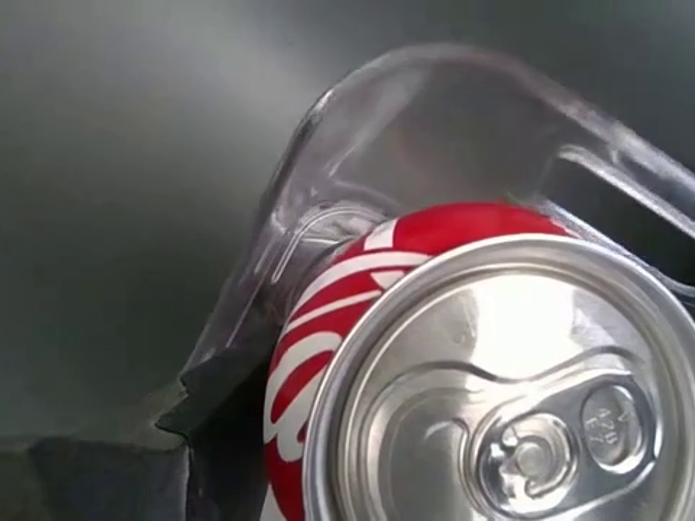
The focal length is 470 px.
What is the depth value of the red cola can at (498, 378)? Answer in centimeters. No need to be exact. 7
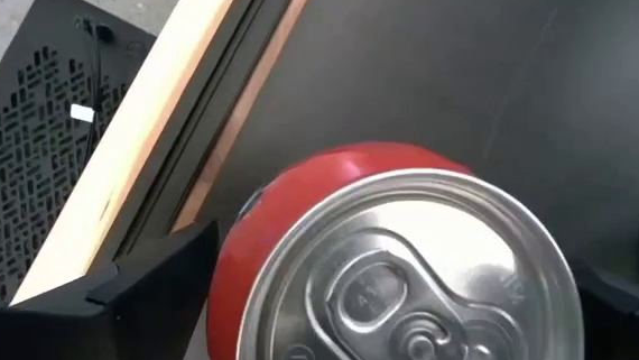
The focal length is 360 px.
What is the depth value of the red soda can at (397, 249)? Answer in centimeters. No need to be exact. 7
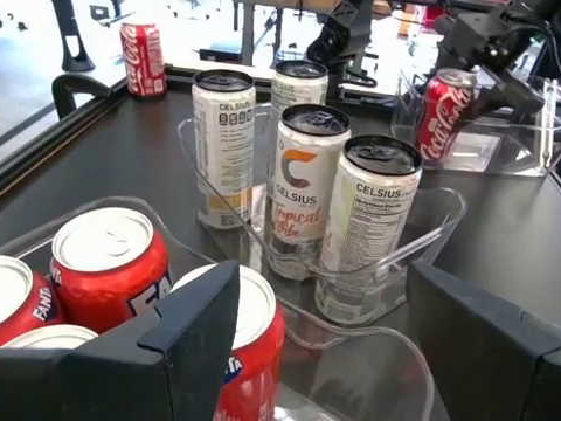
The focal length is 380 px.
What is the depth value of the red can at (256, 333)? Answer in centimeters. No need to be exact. 18
